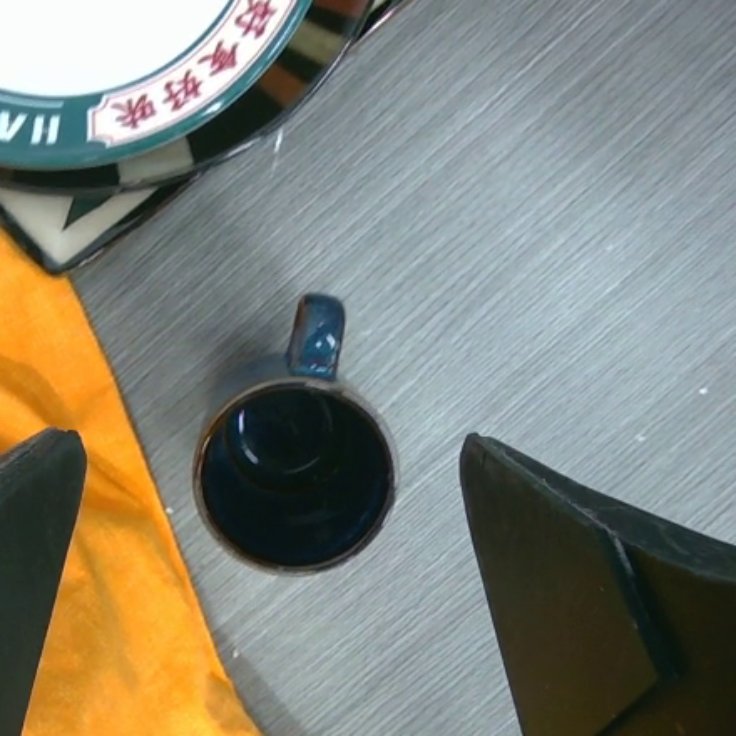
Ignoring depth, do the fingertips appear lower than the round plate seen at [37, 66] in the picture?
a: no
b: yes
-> b
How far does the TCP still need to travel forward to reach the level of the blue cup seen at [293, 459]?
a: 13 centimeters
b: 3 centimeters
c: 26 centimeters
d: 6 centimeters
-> d
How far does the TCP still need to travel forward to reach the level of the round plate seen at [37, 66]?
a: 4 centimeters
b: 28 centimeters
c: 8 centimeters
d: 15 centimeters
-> d
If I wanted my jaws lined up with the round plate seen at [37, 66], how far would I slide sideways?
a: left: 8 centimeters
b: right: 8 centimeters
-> a
